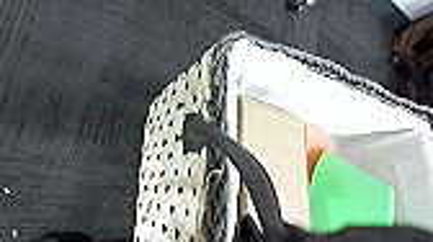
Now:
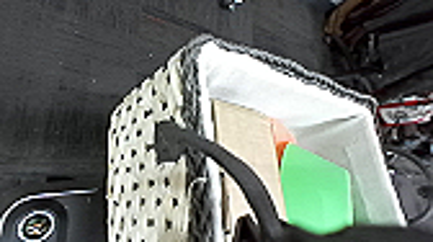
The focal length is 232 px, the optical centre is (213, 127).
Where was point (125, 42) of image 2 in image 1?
[180, 35]
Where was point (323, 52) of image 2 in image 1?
[388, 74]
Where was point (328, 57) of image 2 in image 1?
[393, 80]
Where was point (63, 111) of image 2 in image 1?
[101, 108]
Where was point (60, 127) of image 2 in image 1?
[95, 126]
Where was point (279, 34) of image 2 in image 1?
[345, 47]
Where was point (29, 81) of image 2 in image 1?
[69, 67]
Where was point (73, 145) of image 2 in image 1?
[107, 149]
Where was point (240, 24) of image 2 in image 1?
[306, 30]
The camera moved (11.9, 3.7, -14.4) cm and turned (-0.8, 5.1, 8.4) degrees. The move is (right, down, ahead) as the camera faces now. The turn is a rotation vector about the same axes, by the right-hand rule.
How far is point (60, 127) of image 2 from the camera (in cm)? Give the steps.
In image 1: (95, 126)
Lens distortion: small
With the camera's turn undone = (95, 126) rotated by (0.8, -5.1, -8.4) degrees = (69, 142)
Shift in y = 142 − 127 = 15 px
Pixels from centre = 142 − 127 = 15 px
Depth = (focal length × move down − pixels from centre × move ahead) ÷ shift = (232 × 3.7 − 15 × (-14.4)) ÷ 15 = (858.4 − (-216)) ÷ 15 = 1074.4 ÷ 15 = 71.6 cm
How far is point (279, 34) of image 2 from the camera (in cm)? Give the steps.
In image 1: (345, 47)
Lens distortion: small
With the camera's turn undone = (345, 47) rotated by (0.8, -5.1, -8.4) degrees = (307, 31)
Shift in x = 307 − 279 = 28 px
Pixels from centre = 307 − 213 = 94 px
Depth = (focal length × move right − pixels from centre × move ahead) ÷ shift = (232 × 11.9 − 94 × (-14.4)) ÷ 28 = (2760.8 − (-1353.6)) ÷ 28 = 4114.4 ÷ 28 = 146.9 cm
